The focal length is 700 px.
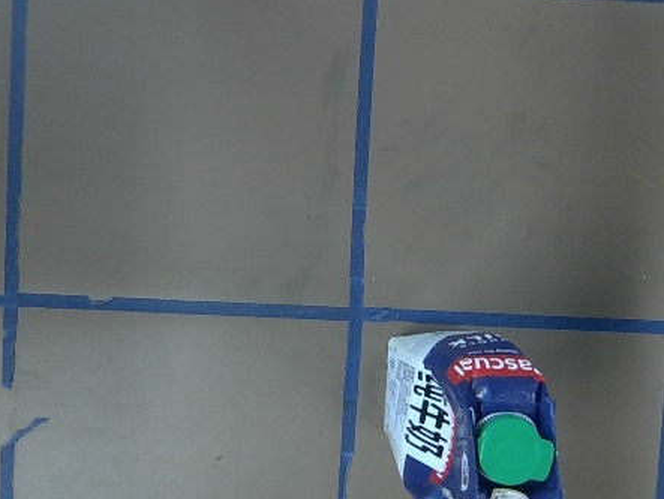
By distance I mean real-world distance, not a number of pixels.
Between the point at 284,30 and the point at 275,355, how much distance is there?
0.23 m

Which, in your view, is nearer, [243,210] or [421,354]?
[421,354]

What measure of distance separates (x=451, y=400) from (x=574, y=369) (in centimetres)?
20.7

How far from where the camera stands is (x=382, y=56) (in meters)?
0.50

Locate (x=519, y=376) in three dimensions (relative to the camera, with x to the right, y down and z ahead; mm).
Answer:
(90, 61, 330)

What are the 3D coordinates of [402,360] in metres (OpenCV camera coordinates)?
(0.045, 0.071, 0.440)

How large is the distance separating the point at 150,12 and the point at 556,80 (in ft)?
0.95

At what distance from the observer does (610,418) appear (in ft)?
1.65

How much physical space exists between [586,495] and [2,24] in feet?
1.76

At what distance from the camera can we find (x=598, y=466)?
0.50 m

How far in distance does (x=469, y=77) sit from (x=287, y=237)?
6.80 inches

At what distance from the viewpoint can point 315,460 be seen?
0.50 meters

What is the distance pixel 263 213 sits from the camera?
499 millimetres

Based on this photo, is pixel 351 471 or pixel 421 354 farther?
pixel 351 471

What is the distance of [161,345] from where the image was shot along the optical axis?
500 millimetres

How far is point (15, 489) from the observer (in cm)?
50.1

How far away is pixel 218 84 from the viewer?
0.50 m

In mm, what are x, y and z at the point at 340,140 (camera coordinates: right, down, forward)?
(7, -77, 499)

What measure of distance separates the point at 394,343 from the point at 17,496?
0.29m

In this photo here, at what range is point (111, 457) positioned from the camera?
0.50m
